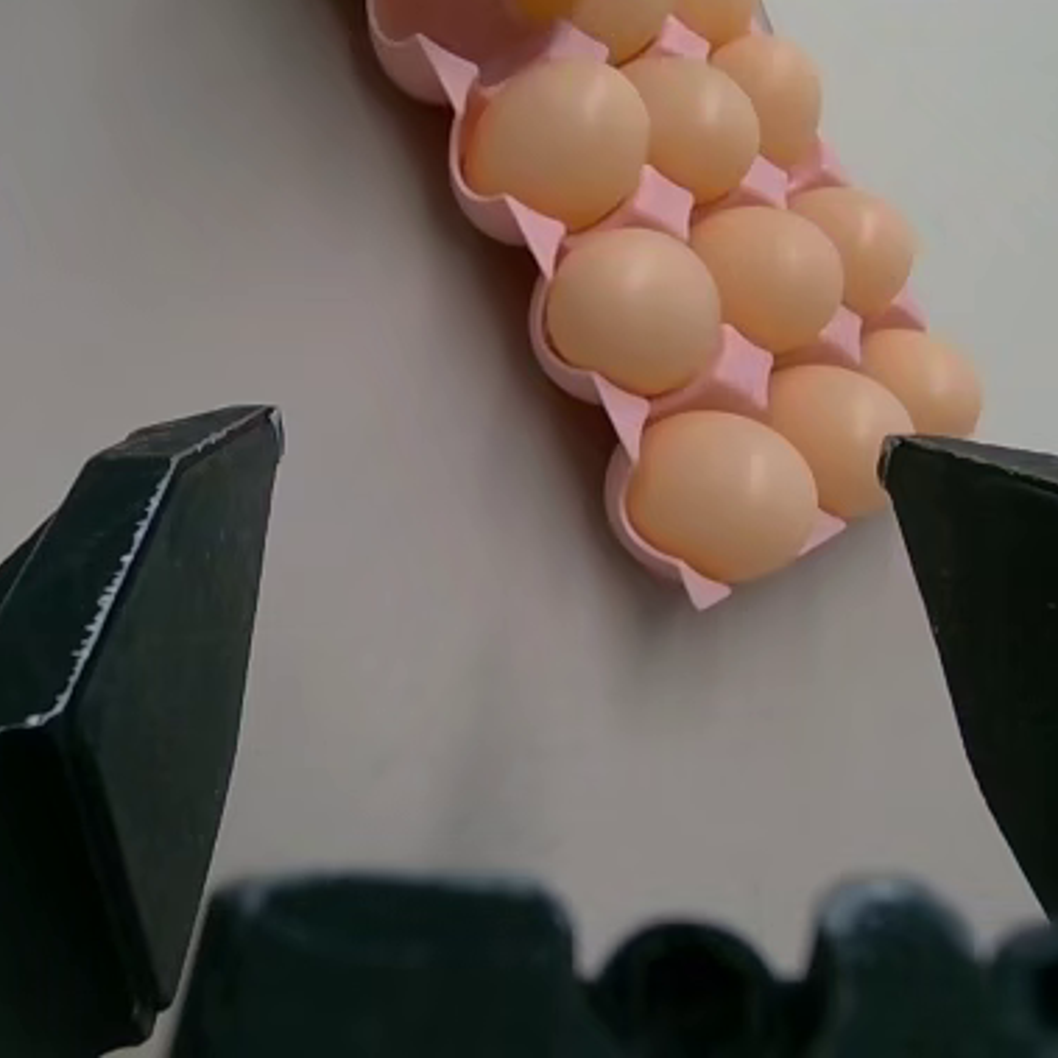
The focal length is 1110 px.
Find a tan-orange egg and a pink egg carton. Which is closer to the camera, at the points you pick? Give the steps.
Tan-orange egg: pixel (562, 138), depth ≈ 26.2 cm
Pink egg carton: pixel (450, 37), depth ≈ 29.0 cm
Depths: 26.2 < 29.0
Closer to the camera: tan-orange egg
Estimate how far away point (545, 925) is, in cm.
5.2
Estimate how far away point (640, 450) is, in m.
0.260
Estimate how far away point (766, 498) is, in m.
0.252
